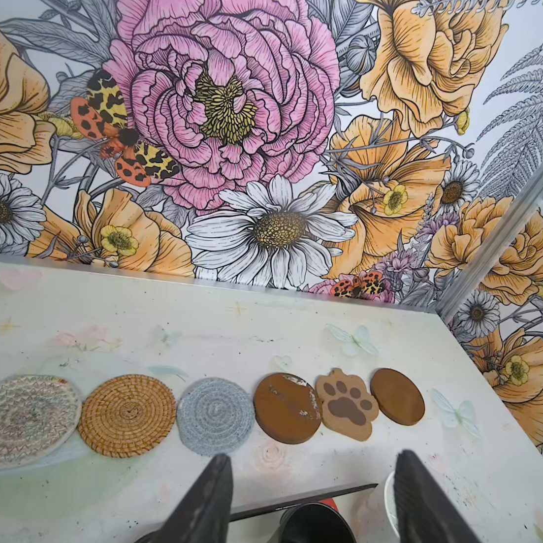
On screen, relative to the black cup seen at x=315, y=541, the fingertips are higher.
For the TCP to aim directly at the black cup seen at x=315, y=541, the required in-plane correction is 0.003 meters right and 0.295 meters down.
